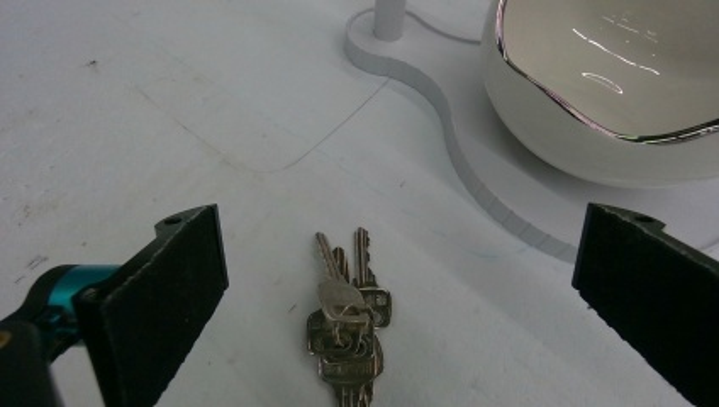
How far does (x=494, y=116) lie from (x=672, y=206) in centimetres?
10.2

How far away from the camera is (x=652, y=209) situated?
0.620ft

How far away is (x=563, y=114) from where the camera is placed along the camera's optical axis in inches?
5.69

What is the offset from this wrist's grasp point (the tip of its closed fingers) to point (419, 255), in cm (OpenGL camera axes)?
(2.2, -2.0, -7.4)

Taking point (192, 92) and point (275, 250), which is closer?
point (275, 250)

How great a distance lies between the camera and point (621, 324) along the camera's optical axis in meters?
0.080

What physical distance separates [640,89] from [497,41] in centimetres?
10.8

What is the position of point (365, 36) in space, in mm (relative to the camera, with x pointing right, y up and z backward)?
(4, 114, -252)

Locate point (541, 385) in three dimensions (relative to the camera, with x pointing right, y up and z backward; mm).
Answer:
(79, -79, -158)

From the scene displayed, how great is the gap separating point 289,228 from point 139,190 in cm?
8.6

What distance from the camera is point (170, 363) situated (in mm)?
69

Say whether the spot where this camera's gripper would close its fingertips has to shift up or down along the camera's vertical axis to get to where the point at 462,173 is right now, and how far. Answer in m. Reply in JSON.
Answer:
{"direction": "up", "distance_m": 0.023}

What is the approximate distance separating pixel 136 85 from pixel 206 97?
0.160 feet

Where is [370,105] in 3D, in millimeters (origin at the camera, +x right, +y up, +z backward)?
(7, 62, -237)

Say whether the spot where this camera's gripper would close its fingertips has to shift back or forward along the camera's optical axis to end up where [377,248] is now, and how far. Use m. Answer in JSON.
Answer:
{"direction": "forward", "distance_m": 0.075}

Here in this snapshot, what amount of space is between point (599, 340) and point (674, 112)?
128 millimetres

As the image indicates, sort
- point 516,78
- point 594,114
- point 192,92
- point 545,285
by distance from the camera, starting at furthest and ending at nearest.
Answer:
point 192,92 → point 594,114 → point 545,285 → point 516,78

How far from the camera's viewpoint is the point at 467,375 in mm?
159

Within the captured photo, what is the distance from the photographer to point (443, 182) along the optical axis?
20.9 centimetres

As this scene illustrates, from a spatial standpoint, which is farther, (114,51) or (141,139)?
(114,51)

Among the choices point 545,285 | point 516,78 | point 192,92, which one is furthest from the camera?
point 192,92

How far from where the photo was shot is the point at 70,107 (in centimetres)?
23.0

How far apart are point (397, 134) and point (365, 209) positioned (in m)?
0.056

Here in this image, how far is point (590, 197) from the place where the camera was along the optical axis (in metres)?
0.191

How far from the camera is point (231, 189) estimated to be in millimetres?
203

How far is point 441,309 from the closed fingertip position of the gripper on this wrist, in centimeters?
8.1

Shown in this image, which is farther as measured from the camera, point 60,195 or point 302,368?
point 60,195
